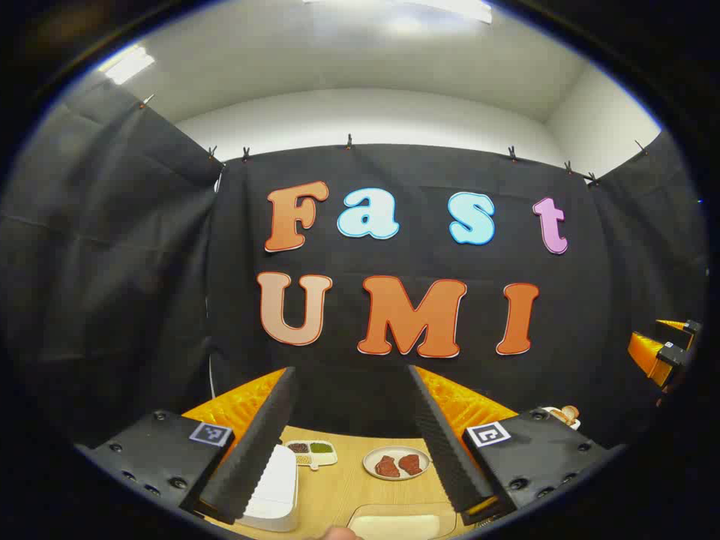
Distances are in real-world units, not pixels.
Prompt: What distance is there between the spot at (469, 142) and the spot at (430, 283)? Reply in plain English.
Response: The segment joining the spot at (469, 142) and the spot at (430, 283) has a length of 144.3 cm.

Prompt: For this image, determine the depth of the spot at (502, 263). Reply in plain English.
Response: The z-distance from the camera to the spot at (502, 263) is 74.0 cm.

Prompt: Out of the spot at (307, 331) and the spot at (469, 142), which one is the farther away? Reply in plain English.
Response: Of the spot at (307, 331) and the spot at (469, 142), the more distant from the viewpoint is the spot at (469, 142).

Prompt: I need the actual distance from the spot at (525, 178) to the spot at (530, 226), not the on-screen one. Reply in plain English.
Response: In the real scene, the spot at (525, 178) and the spot at (530, 226) are separated by 29.1 cm, point to point.

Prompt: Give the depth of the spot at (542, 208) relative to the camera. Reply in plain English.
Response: Relative to the camera, the spot at (542, 208) sits at a depth of 74.7 cm.

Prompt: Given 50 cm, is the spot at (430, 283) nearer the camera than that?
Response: No

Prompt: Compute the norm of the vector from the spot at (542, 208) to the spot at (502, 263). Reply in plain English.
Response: Between the spot at (542, 208) and the spot at (502, 263), the distance is 36.3 cm.

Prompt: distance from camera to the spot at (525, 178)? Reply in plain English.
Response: The depth of the spot at (525, 178) is 81.6 cm.

